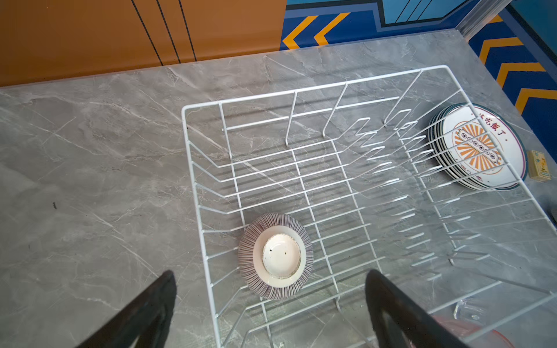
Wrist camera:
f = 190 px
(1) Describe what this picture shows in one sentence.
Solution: A white wire rack with a striped round dish inside it sits on a grey marbled surface, with a stack of plates with an orange sunburst design at its right and dark gripper tips at the bottom edge.
(2) Depth reading at pixel (419, 218)? In inches, please.
Solution: approximately 14.4 inches
(3) Give the depth of the striped bowl at (276, 255) relative to the camera. In inches, please.
Solution: approximately 9.6 inches
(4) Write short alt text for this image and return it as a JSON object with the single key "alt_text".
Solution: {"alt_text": "White wire rack holding a striped round dish on a grey marbled surface, with patterned plates at the right"}
(5) I want the one farther from the camera, pixel (269, 246) or pixel (294, 180).
Solution: pixel (294, 180)
(6) Could you estimate how far pixel (205, 146) is from the camera? In inches, please.
Solution: approximately 14.3 inches
